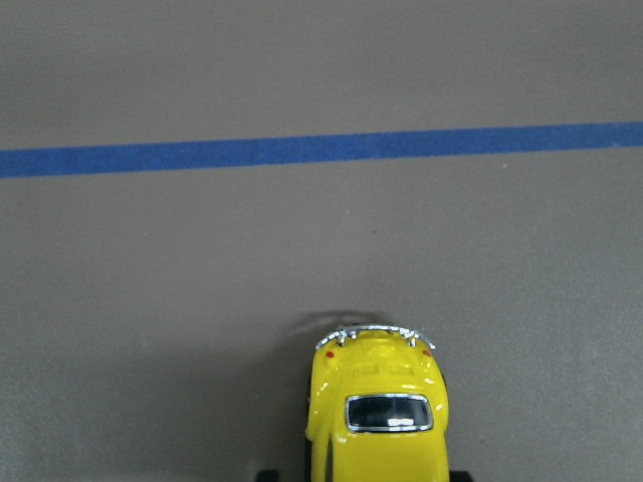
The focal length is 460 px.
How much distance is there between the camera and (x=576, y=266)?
18.0 cm

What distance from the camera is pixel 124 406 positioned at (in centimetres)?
16.8

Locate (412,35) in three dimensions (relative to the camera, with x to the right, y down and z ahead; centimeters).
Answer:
(3.5, -7.9, 18.0)

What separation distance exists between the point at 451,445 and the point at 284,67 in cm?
15.6

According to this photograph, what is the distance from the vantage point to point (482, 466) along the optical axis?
6.84 inches

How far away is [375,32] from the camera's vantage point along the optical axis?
179 millimetres

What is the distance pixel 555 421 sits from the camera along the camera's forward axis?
0.578 feet

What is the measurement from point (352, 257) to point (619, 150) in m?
0.115

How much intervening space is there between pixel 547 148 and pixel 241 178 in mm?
119

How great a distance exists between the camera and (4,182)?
16.8cm

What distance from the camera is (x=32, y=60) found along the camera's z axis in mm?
170

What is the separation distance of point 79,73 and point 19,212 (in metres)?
0.055

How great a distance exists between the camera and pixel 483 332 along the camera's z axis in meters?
0.176

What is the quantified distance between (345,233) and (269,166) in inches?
1.49

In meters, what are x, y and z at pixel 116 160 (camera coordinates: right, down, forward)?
(-0.076, -0.029, 0.171)

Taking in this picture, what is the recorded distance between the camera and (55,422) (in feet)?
0.545

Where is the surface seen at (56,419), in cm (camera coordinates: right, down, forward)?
(-9.5, 6.5, 16.6)

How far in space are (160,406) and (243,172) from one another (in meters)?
0.091
